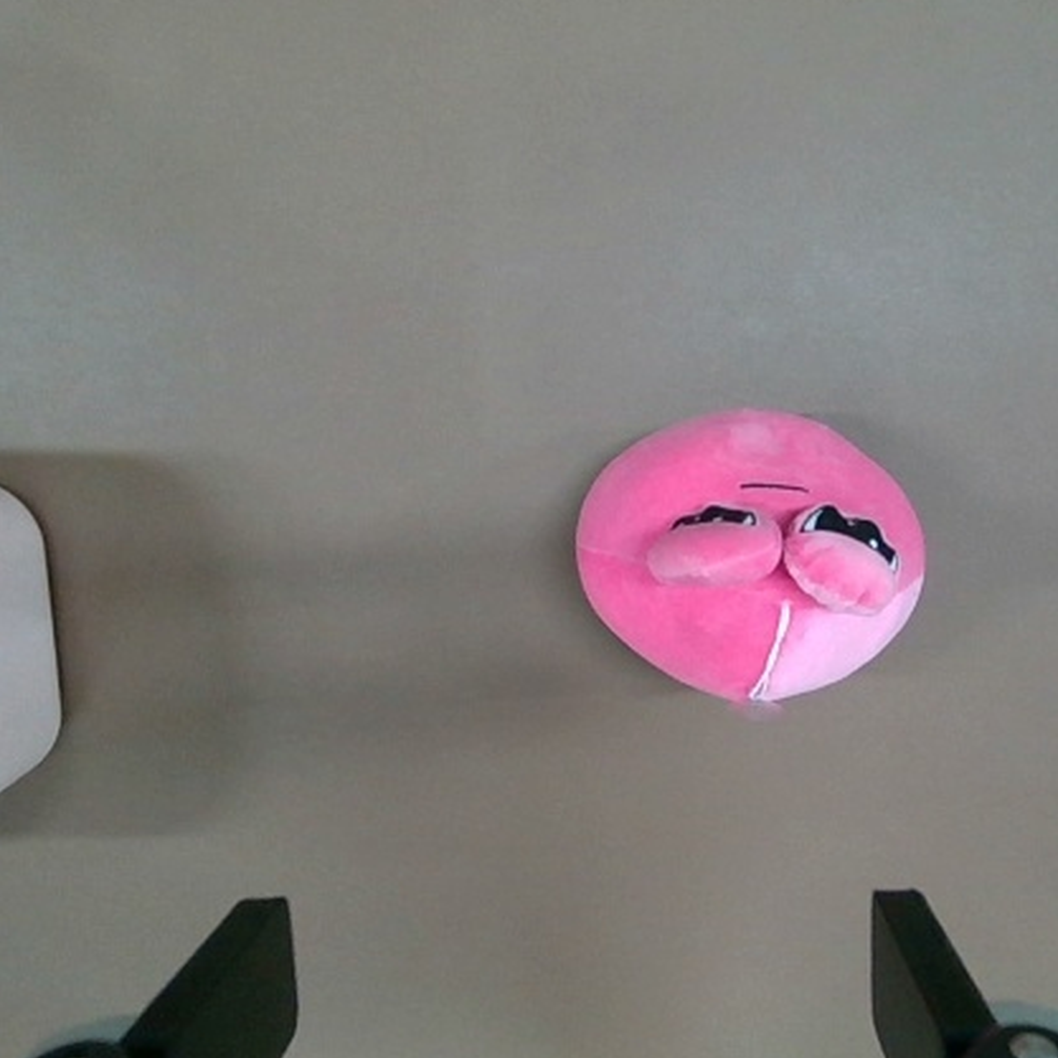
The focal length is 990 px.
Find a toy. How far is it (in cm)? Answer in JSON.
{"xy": [747, 544], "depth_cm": 43.8}
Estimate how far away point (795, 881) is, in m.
0.652
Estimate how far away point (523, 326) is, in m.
0.599
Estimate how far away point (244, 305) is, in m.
0.602
